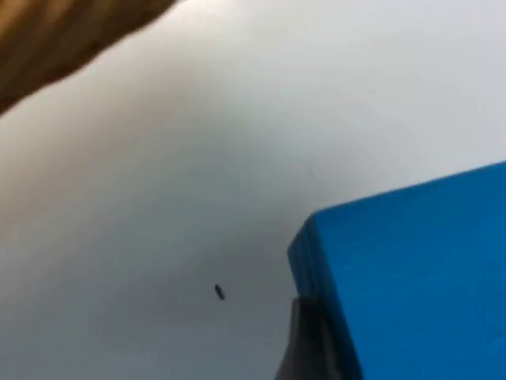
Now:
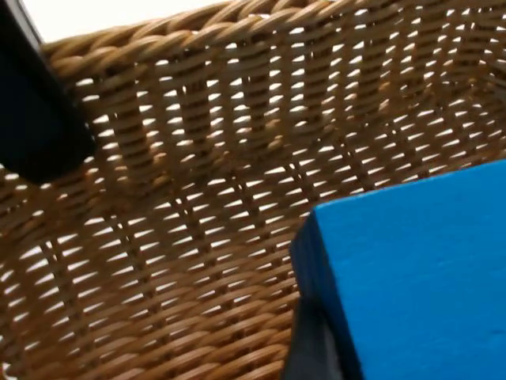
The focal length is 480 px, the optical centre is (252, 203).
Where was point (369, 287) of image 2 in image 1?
moved
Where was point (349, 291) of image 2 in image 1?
moved
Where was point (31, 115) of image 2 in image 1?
out of view
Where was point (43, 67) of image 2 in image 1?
out of view
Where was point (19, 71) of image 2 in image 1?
out of view
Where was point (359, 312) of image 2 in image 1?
moved
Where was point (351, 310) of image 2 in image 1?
moved
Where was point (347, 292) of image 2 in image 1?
moved
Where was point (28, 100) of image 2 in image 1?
out of view
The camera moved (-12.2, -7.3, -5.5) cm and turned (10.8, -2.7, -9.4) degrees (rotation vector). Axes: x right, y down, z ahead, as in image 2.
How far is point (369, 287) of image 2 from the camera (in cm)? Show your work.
In image 1: it moved, so can't triangulate
Depth by eye ≈ 9.6 cm
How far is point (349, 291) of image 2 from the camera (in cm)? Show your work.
In image 1: it moved, so can't triangulate
Depth by eye ≈ 9.6 cm
